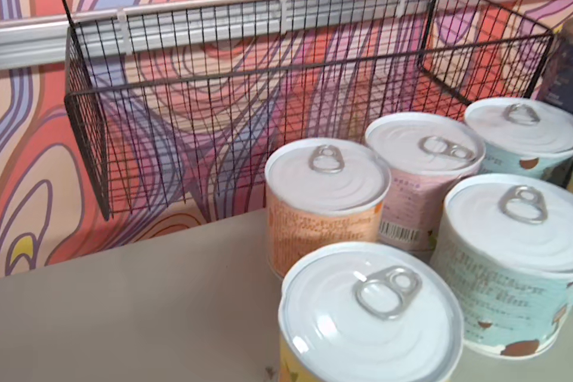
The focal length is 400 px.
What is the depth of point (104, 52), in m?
0.355
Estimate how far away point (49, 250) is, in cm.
49.7
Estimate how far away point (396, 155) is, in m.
0.256
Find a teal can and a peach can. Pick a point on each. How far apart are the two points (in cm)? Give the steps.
Teal can: at (522, 238), depth ~ 19.8 cm
Peach can: at (327, 178), depth ~ 24.0 cm
Gap in the image plane ~ 9.5 cm
Depth gap = 24.0 - 19.8 = 4.2 cm
Distance = sqrt(gap in the image plane**2 + depth gap**2) = sqrt(9.5**2 + 4.2**2) = 10.4 cm
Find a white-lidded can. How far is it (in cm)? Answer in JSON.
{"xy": [367, 310], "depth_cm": 16.8}
